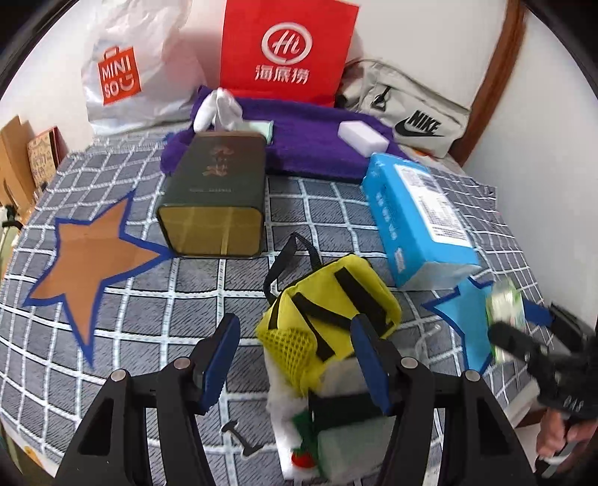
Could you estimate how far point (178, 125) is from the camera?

~31.7 centimeters

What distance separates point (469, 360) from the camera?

~17.2 centimeters

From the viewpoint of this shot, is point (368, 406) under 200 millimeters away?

yes

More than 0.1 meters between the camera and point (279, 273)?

yes

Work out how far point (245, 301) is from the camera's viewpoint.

~17.3 centimeters

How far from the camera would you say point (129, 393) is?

~5.4 centimeters

